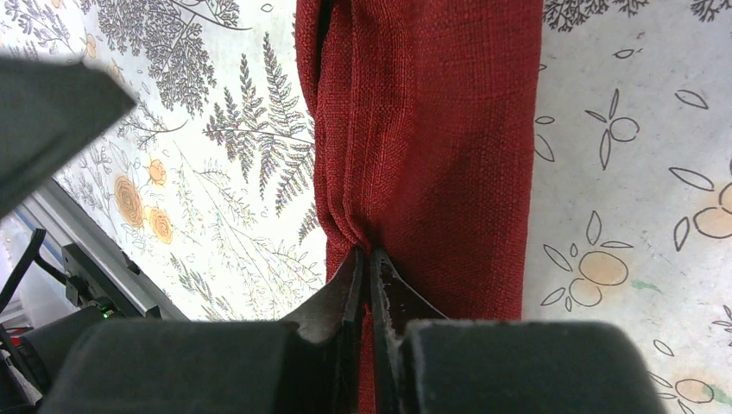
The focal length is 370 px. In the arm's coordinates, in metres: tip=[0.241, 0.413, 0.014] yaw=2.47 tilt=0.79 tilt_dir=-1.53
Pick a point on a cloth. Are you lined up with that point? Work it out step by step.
Cloth: pixel (420, 72)
Spot straight below the gripper: (380, 248)
Error right in the image ~ 0.023 m
Error up in the image ~ 0.068 m
Image right, in the arm's axes = (cos(yaw), sin(yaw)) = (cos(2.47), sin(2.47)) = (-0.783, 0.622)
Image up, in the arm's axes = (-sin(yaw), cos(yaw)) = (-0.622, -0.783)
Move = error right * image right + error up * image up = 0.023 * (-0.783, 0.622) + 0.068 * (-0.622, -0.783) = (-0.060, -0.039) m
Goal = tip + move = (0.241, 0.413) + (-0.060, -0.039) = (0.181, 0.374) m
Length of the move = sqrt((-0.060)**2 + (-0.039)**2) = 0.072 m
Lined up (within 0.02 m)? 0.072 >= 0.02, so no
